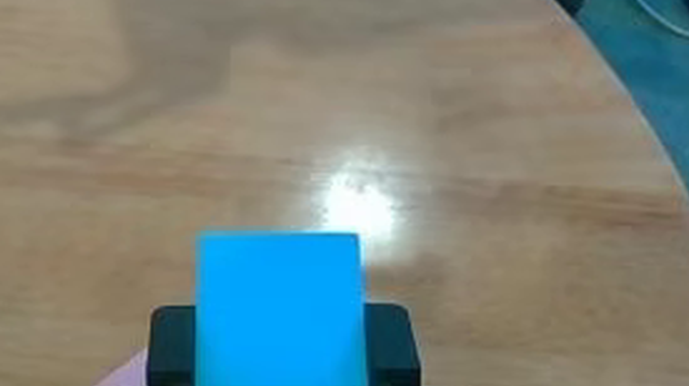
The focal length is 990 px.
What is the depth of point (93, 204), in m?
0.312
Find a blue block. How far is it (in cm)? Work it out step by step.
Position in the image: (284, 377)
Opposite edges: (196, 337), (362, 337)
Span in pixels = 362 - 196 = 166 px
Actual span ~ 2.8 cm
Depth = focal length * actual span / span in pixels = 990 * 2.8 / 166 = 16.7 cm
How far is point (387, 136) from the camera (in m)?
0.334
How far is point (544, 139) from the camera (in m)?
0.337
